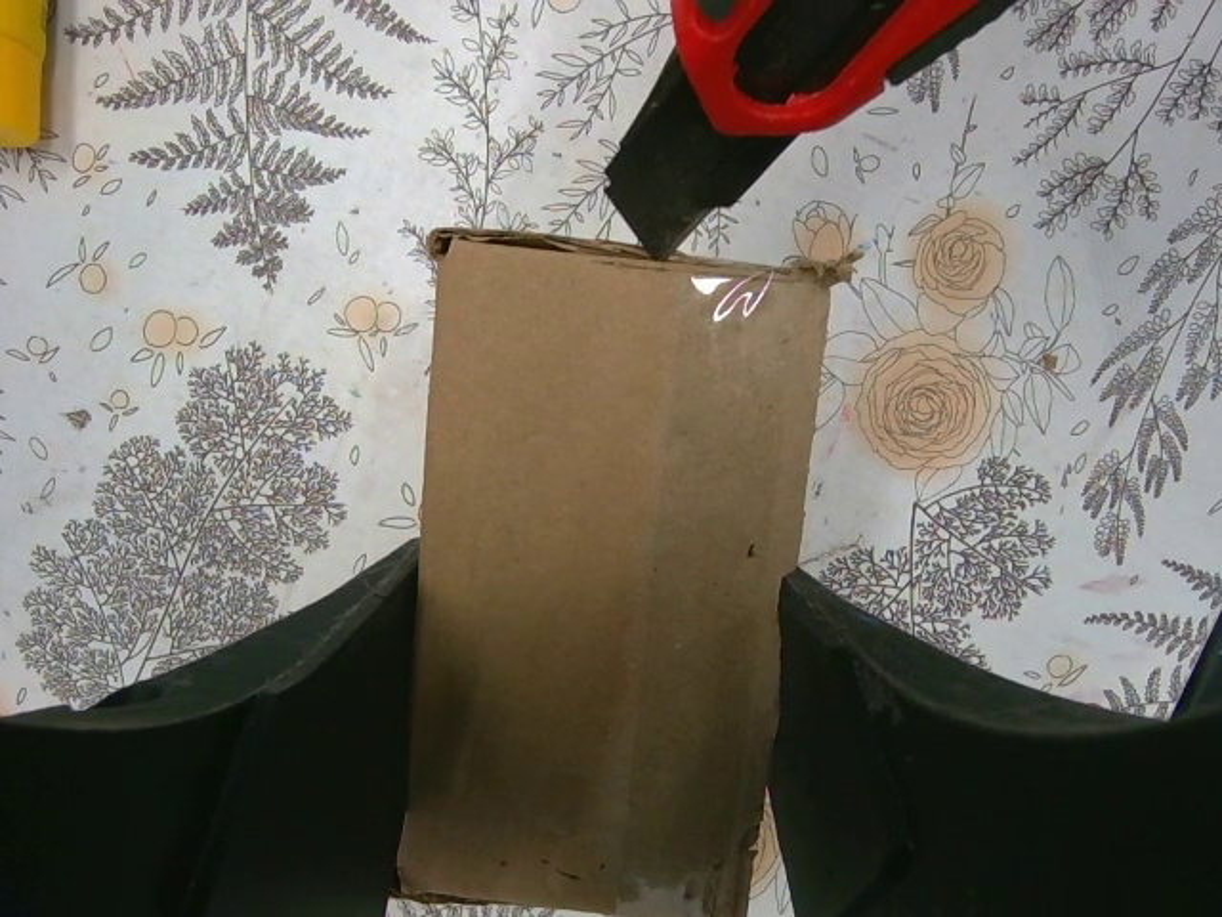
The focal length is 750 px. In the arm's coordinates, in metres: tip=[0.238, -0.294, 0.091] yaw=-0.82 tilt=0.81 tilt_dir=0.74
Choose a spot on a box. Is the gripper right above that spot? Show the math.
Box: at (621, 400)
Where the gripper would land: (589, 555)
Gap right in the picture ≈ 0.006 m
Gap up in the picture ≈ 0.030 m
Picture right, in the arm's axes = (cos(yaw), sin(yaw)) = (cos(-0.82), sin(-0.82)) = (0.682, -0.731)
Picture up, in the arm's axes = (-sin(yaw), cos(yaw)) = (0.731, 0.682)
Move = gap right × picture right + gap up × picture up = 0.006 × (0.682, -0.731) + 0.030 × (0.731, 0.682) = (0.026, 0.016) m
Goal = tip + move = (0.238, -0.294) + (0.026, 0.016) = (0.264, -0.278) m
Distance to move = √(0.026² + 0.016²) = 0.031 m
Lined up (within 0.02 m)? 0.031 ≥ 0.02, so no
